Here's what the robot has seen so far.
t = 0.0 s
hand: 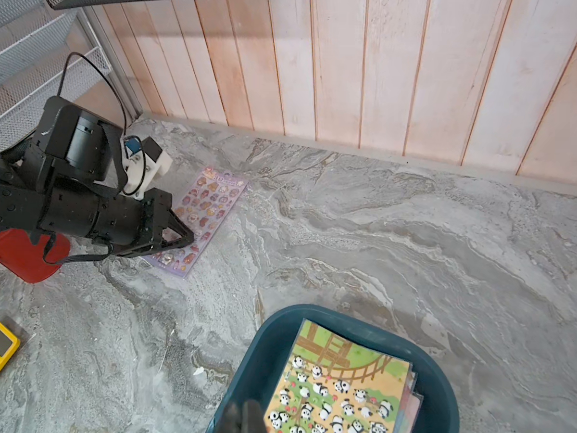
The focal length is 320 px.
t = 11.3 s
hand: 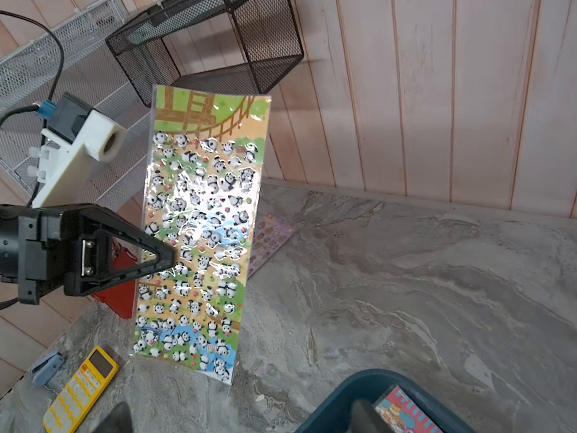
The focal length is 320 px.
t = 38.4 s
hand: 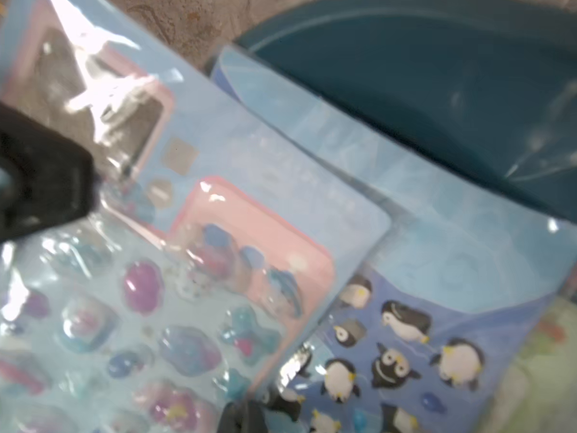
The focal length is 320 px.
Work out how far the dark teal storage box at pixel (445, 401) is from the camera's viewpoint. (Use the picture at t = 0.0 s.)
Its depth is about 25.9 cm.

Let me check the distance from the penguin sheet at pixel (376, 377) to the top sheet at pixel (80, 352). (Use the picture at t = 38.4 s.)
~8.1 cm

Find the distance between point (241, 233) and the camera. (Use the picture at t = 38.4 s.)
8.3 cm.

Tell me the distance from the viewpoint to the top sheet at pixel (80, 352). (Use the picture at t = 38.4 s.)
It's roughly 8.3 cm from the lens.

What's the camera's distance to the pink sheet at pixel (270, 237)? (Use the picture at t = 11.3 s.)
The pink sheet at pixel (270, 237) sits about 64.5 cm away.

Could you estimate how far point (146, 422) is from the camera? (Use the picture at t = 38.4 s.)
8.8 cm or so.

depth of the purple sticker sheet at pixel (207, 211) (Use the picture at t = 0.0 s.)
I'd estimate 52.1 cm.

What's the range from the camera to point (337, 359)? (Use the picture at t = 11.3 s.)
Roughly 43.3 cm from the viewpoint.

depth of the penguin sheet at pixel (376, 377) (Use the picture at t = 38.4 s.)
8.3 cm from the camera.

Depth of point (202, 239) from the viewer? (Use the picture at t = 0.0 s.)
48.3 cm from the camera.

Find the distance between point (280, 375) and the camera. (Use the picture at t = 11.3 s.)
Its depth is about 44.0 cm.

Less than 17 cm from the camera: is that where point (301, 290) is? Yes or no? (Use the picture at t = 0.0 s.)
No.

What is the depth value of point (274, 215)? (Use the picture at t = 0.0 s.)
Its depth is about 49.0 cm.

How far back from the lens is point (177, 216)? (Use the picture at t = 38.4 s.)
Estimated at 7.7 cm.

